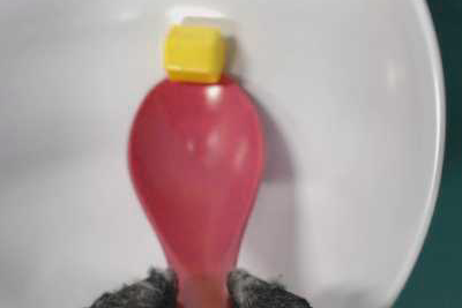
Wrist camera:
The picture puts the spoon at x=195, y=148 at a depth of 8 in.
